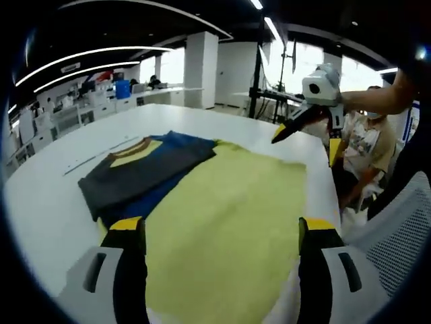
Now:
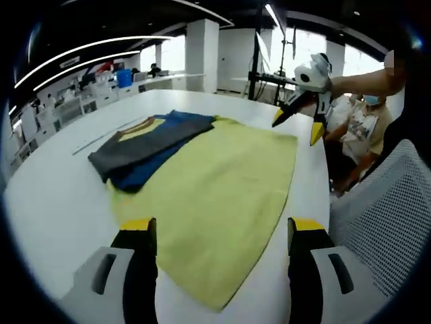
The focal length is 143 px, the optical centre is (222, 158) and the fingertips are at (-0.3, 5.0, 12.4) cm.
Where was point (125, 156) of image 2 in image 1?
[117, 189]
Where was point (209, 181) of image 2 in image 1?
[213, 226]
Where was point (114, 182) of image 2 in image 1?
[105, 223]
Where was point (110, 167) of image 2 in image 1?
[100, 202]
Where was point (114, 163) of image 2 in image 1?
[104, 198]
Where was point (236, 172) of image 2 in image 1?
[243, 213]
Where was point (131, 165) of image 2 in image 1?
[124, 202]
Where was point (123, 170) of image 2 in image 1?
[115, 209]
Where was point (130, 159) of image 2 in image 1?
[123, 194]
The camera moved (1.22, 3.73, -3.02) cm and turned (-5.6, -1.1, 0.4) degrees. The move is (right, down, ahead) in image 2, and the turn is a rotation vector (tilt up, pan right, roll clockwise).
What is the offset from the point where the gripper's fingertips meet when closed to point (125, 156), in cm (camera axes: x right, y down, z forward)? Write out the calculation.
Match in image 1: (117, 189)
Lens distortion: too large to triangulate
Depth by eye ~ 23.1 cm
Right of the camera ~ -18.6 cm
Down from the camera ~ -0.4 cm
From the fingertips = (right, down, depth) - fingertips = (-18.6, -0.4, 23.1) - (-0.3, 5.0, 12.4) = (-18.3, -5.4, 10.7) cm
Between the fingers? no
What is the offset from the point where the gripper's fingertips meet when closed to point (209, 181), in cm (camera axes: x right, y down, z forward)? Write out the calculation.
Match in image 1: (213, 226)
Lens distortion: too large to triangulate
Depth by eye ~ 20.7 cm
Right of the camera = (x - centre x) * depth / focal length = (209 - 222) * 20.7 / 143 = -1.9 cm
Down from the camera = (y - centre y) * depth / focal length = (181 - 158) * 20.7 / 143 = 3.3 cm
From the fingertips = (right, down, depth) - fingertips = (-1.9, 3.3, 20.7) - (-0.3, 5.0, 12.4) = (-1.6, -1.7, 8.3) cm
Between the fingers? no
